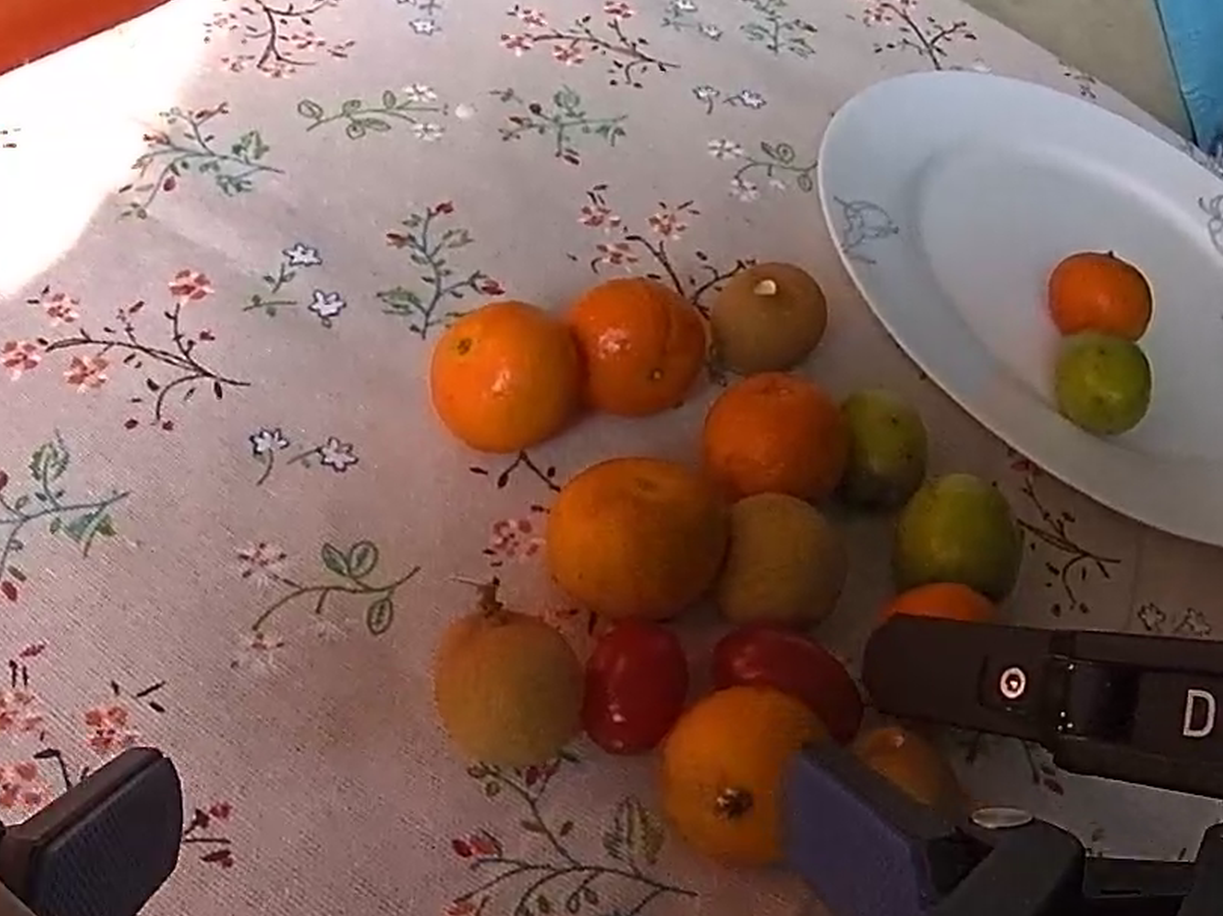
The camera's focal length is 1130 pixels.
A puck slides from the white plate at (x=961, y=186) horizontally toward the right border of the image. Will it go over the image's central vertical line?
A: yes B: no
B
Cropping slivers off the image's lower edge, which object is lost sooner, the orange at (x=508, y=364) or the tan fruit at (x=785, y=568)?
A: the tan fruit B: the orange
A
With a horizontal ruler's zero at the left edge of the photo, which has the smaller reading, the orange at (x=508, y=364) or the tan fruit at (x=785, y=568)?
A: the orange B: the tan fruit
A
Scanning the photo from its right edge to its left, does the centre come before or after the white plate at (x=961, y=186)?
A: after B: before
A
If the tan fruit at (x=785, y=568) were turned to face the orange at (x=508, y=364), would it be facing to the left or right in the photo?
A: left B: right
A
